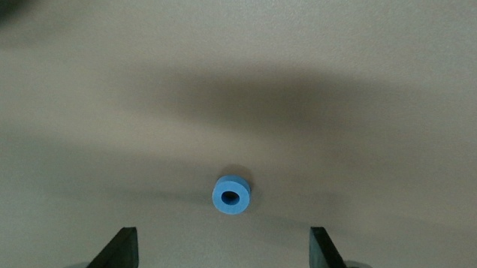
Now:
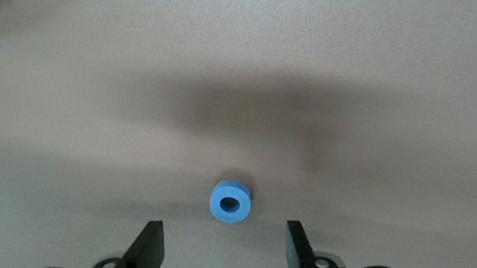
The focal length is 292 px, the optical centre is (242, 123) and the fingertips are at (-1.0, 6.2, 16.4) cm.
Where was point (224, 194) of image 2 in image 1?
[226, 188]
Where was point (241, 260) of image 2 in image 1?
[242, 249]
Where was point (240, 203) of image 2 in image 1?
[239, 196]
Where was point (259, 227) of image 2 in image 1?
[258, 218]
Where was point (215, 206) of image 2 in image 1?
[217, 199]
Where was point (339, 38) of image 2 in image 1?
[339, 34]
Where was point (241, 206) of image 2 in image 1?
[241, 199]
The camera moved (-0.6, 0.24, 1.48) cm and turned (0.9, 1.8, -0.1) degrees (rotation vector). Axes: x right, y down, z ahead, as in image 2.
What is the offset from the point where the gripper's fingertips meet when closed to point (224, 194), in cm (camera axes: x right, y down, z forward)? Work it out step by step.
Same point in image 1: (226, 188)
Lens distortion: small
Without the rotation = (226, 188) rotated by (-0.9, -1.8, 0.1) degrees = (217, 193)
Parallax in x = 217 - 224 = -7 px, too small to triangulate
Depth by eye ≈ 16.9 cm
Right of the camera = (x - centre x) * depth / focal length = (224 - 242) * 16.9 / 292 = -1.0 cm
Down from the camera = (y - centre y) * depth / focal length = (194 - 123) * 16.9 / 292 = 4.1 cm
Offset = (right, down, depth) - fingertips = (-1.0, 4.1, 16.9) - (-1.0, 6.2, 16.4) = (0.0, -2.1, 0.5) cm
If I closed now, would that point be between the fingertips? no
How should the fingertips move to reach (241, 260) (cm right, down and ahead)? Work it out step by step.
Same point in image 1: (242, 249)
Lens distortion: small
Without the rotation = (242, 249) rotated by (-0.9, -1.8, 0.1) degrees = (233, 255)
Parallax in x = 233 - 241 = -8 px, too small to triangulate
Depth by eye ≈ 19.1 cm
Right of the camera = (x - centre x) * depth / focal length = (241 - 242) * 19.1 / 292 = -0.1 cm
Down from the camera = (y - centre y) * depth / focal length = (260 - 123) * 19.1 / 292 = 9.0 cm
Offset = (right, down, depth) - fingertips = (-0.1, 9.0, 19.1) - (-1.0, 6.2, 16.4) = (0.9, 2.8, 2.7) cm
If I closed now, would that point be between the fingertips? no
